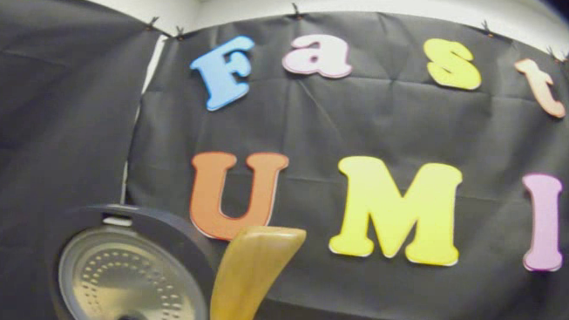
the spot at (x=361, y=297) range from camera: 60.9 cm
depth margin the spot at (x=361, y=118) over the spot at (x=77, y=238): 59.7 cm
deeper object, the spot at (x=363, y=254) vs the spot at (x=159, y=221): the spot at (x=363, y=254)
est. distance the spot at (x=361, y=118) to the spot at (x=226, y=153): 43.0 cm
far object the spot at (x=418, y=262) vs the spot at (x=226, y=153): the spot at (x=226, y=153)
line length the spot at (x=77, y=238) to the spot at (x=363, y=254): 63.5 cm
